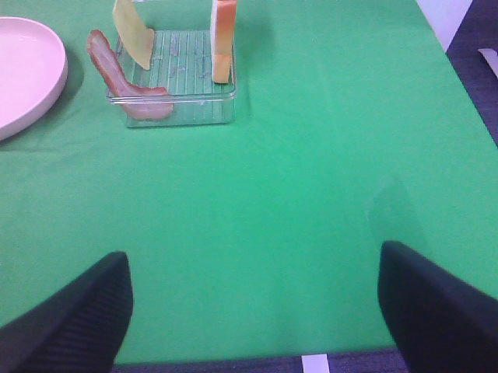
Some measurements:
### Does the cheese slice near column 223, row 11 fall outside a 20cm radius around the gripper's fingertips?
yes

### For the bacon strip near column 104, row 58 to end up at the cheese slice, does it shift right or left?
right

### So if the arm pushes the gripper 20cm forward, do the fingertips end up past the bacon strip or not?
no

